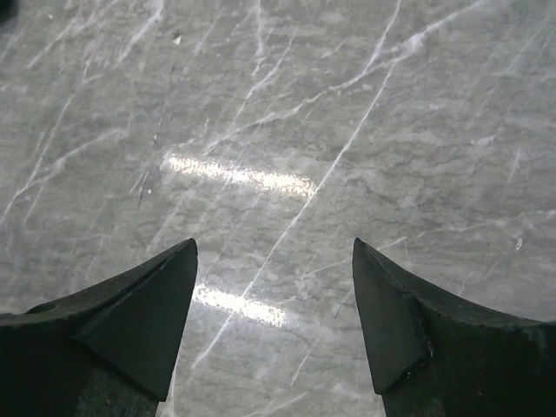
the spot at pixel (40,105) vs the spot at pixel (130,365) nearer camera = spot at pixel (130,365)
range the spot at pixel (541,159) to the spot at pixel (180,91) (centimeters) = 32.5
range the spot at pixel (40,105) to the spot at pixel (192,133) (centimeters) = 20.2
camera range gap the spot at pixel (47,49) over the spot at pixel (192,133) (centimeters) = 5.7
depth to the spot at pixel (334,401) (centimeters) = 28.1
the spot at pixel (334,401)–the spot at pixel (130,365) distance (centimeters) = 24.2
